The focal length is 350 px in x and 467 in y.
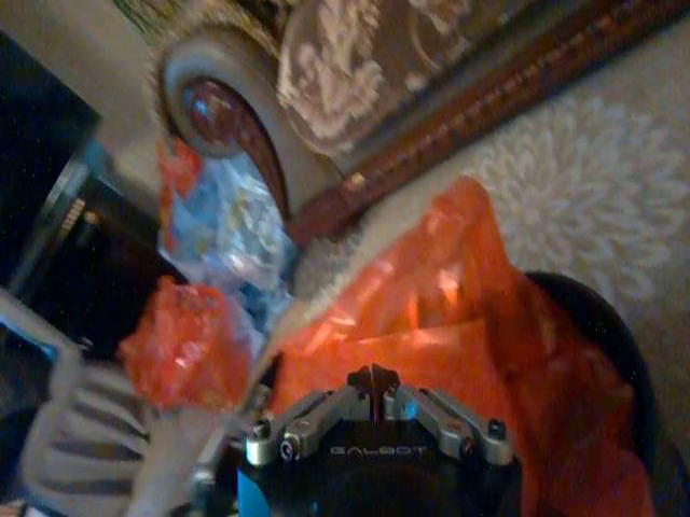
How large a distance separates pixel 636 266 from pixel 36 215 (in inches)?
92.41

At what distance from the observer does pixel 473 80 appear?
2.330ft

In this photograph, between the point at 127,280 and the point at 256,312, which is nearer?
the point at 256,312

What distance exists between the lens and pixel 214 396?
114.7 centimetres

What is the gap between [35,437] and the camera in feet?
4.216

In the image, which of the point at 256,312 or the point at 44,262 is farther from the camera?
the point at 44,262

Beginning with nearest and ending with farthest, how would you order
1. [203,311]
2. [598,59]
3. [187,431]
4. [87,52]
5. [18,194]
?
[598,59]
[203,311]
[187,431]
[18,194]
[87,52]

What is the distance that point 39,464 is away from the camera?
4.193 ft

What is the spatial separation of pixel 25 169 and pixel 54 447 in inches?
41.66

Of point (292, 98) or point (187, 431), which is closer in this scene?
point (292, 98)

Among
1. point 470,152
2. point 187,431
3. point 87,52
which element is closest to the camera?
point 470,152

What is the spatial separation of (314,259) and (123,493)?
1.112 m

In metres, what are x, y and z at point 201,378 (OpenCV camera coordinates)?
(-0.472, 0.271, 1.119)

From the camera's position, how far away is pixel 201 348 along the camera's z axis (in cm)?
107.7

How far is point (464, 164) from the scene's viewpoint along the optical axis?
85.2 centimetres

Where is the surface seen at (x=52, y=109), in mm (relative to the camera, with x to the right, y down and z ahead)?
(-1467, -584, 1722)

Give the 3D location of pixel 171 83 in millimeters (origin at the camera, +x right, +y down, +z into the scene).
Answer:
(-411, -320, 812)

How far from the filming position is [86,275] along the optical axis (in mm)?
1786

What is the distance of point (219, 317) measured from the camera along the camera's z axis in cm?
107.4

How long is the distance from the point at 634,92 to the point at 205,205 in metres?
1.295

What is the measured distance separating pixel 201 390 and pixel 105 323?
43.33 inches

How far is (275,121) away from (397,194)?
0.368 m

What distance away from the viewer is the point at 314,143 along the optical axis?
77.3cm
